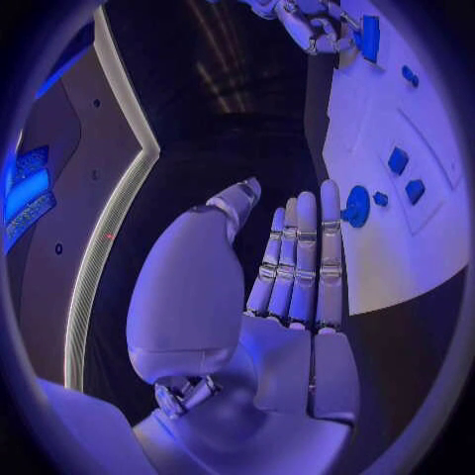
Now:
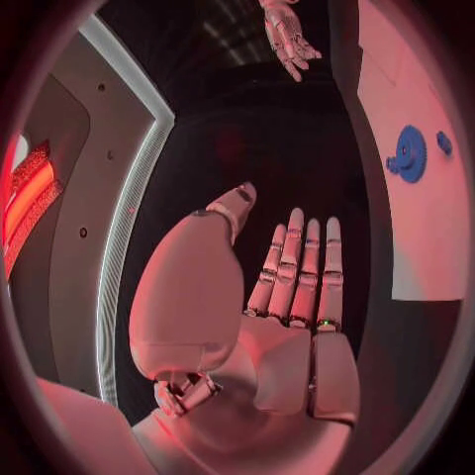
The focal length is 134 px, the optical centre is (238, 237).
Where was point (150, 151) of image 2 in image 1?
[133, 180]
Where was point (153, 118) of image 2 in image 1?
[140, 147]
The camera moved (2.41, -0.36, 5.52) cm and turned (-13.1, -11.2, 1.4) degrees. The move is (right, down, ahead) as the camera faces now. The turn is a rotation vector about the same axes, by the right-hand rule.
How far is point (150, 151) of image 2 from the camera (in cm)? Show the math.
Same point in image 1: (133, 180)
Lens distortion: too large to triangulate
Depth by eye: about 119.7 cm
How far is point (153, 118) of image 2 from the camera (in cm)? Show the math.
Same point in image 1: (140, 147)
Lens distortion: too large to triangulate
Depth by eye: about 113.6 cm
